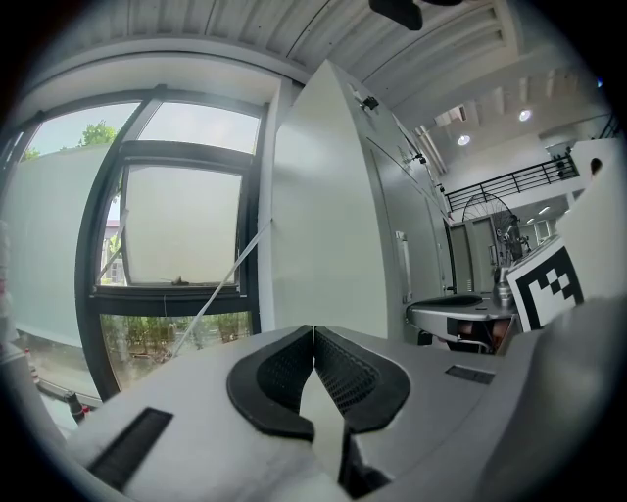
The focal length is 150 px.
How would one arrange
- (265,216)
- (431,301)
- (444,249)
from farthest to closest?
(265,216) > (444,249) > (431,301)

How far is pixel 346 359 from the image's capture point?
0.221 feet

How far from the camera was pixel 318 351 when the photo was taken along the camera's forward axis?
0.311 feet

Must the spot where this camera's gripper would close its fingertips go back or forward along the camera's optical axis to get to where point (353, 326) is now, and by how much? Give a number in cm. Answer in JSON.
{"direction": "forward", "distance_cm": 9.1}

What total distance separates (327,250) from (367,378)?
217mm

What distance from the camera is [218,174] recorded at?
78.2 centimetres

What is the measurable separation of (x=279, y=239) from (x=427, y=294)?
42.5cm

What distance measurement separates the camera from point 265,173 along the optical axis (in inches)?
28.25

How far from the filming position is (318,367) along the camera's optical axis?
0.309 ft

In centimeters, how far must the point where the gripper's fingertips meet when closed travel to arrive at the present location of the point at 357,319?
11.1

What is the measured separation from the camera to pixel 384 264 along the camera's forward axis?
17.2 centimetres

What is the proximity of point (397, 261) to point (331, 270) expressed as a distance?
10.6 centimetres

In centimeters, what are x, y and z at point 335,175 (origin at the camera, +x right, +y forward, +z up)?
(3.9, 24.7, 13.8)

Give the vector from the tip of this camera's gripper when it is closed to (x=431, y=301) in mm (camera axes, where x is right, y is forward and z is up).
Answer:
(149, 51, -13)

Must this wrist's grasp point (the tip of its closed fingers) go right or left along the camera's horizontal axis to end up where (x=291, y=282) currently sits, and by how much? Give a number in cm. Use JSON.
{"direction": "left", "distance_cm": 6.7}

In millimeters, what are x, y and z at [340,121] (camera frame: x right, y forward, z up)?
(53, 234, 259)

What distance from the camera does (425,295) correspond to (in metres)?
0.247

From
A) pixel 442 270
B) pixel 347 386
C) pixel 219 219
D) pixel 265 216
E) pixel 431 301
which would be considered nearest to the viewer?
pixel 347 386

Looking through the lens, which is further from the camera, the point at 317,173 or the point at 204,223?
the point at 204,223

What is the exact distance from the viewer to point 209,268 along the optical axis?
0.703m

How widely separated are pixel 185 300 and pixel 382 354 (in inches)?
31.57

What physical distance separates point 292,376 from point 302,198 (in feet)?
1.129

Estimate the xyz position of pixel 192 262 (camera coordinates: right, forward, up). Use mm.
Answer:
(-657, 669, -58)

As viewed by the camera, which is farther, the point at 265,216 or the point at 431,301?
the point at 265,216

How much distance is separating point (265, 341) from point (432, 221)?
1.674 ft

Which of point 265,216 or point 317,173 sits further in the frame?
point 265,216

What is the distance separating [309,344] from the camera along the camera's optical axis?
0.096 metres
